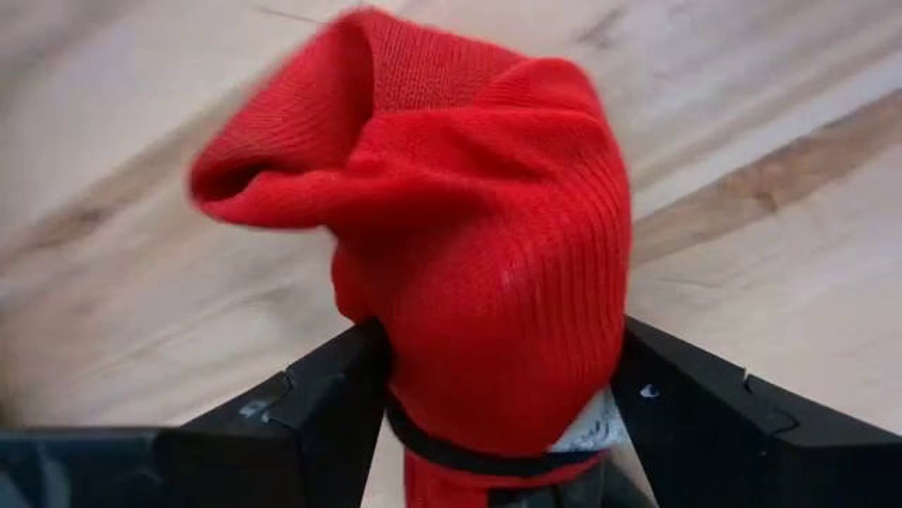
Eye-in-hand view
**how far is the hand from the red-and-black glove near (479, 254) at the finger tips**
About 3.6 centimeters

